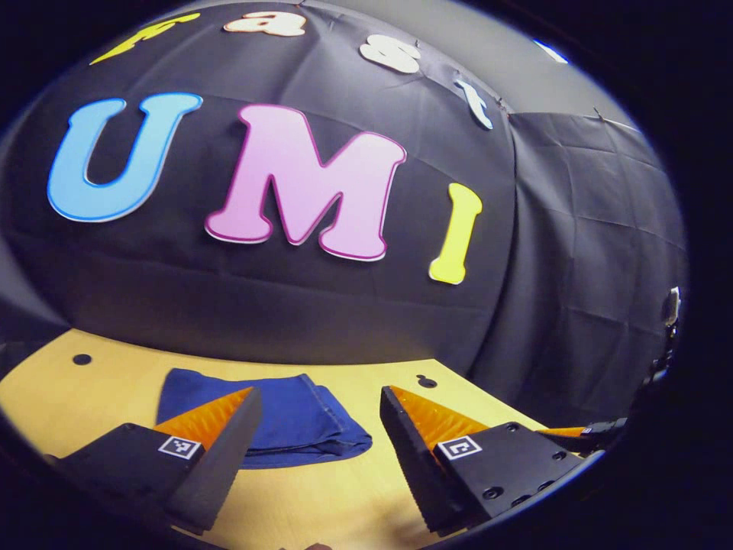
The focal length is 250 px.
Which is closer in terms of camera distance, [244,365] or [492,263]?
[244,365]

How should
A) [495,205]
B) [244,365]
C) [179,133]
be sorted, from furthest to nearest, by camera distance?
[495,205] → [244,365] → [179,133]

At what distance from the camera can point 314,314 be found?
1.604ft

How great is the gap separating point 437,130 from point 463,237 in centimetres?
33.5

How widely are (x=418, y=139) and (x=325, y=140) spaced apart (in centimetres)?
24.1

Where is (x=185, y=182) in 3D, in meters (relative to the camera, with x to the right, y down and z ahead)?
(-0.289, -0.180, 0.293)

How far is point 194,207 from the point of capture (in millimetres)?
316

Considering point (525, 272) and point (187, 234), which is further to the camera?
point (525, 272)

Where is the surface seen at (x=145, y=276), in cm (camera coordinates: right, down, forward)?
(-39.3, 0.0, 30.7)

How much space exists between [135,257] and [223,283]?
0.184 meters

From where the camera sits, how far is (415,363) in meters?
0.699

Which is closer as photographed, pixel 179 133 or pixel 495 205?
pixel 179 133

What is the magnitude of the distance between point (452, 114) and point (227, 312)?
827 mm

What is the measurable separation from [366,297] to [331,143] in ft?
1.204

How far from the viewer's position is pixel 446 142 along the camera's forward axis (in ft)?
1.786

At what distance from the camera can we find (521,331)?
0.758 meters

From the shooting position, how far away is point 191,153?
0.923 ft

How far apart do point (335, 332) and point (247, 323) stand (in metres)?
0.195

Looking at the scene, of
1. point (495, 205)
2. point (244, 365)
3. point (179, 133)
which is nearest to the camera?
point (179, 133)

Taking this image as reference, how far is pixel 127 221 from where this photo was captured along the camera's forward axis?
254mm

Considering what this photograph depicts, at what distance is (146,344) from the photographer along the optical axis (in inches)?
13.18

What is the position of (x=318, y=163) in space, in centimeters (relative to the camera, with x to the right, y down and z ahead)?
(-8.0, -23.0, 39.6)

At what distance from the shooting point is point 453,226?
0.606 metres
